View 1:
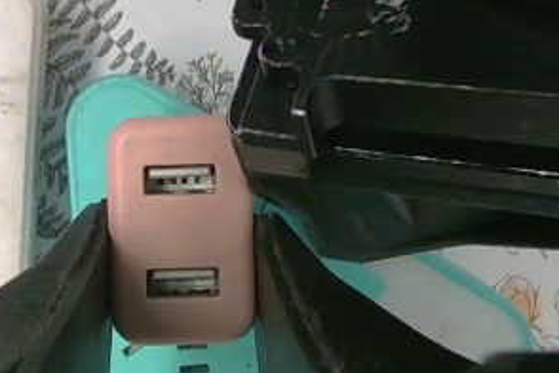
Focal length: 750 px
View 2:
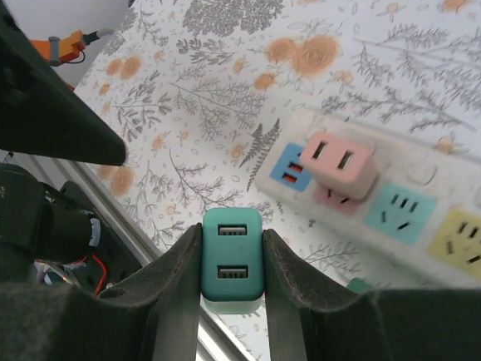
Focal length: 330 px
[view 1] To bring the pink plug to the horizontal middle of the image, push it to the right.
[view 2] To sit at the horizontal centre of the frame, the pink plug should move left.
